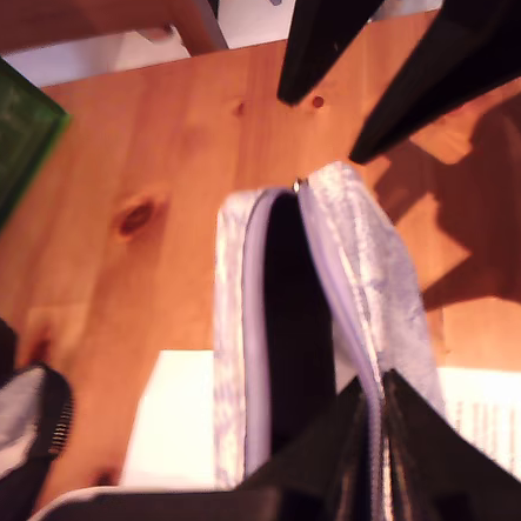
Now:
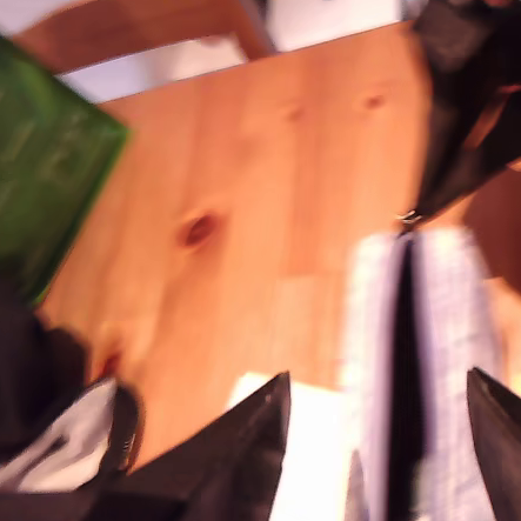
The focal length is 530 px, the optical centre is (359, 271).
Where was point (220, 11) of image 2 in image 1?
[168, 3]
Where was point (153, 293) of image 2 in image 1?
[86, 280]
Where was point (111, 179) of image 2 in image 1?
[46, 164]
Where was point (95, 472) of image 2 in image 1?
[25, 459]
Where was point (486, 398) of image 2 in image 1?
on the gripper
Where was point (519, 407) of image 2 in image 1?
on the gripper
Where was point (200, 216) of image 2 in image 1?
[138, 204]
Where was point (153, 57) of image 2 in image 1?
[96, 45]
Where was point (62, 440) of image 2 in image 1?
out of view
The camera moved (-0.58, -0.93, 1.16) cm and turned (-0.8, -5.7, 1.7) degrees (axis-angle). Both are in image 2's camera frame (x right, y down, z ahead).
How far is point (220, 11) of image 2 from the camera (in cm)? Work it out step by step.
Same point in image 1: (168, 3)
Lens distortion: small
With the camera's turn undone = (168, 3) rotated by (0.8, 5.7, -1.7) degrees = (217, 7)
Disparity in y = 7 − 11 = -4 px, too small to triangulate
Depth by eye ≈ 49.0 cm
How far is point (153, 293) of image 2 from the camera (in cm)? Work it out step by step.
Same point in image 1: (86, 280)
Lens distortion: small
With the camera's turn undone = (86, 280) rotated by (0.8, 5.7, -1.7) degrees = (150, 279)
Disparity in y = 279 − 293 = -14 px
Pixels from centre = 279 − 271 = 8 px
Depth = (focal length × move down − pixels from centre × move ahead) ÷ disparity = (530 × (-0.93) − 8 × 1.16) ÷ (-14) = (-492.9 − 9.28) ÷ (-14) = -502.18 ÷ (-14) = 35.9 cm
